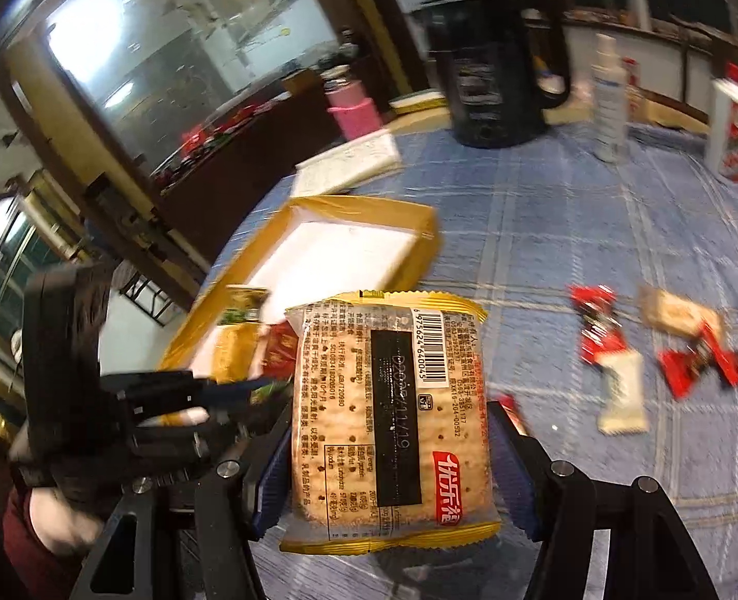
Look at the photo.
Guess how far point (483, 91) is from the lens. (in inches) 13
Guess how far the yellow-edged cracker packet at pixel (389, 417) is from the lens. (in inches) 4
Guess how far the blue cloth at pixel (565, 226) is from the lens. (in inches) 11
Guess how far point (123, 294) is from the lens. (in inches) 72
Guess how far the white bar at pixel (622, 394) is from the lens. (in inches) 6
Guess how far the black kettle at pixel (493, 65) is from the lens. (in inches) 12
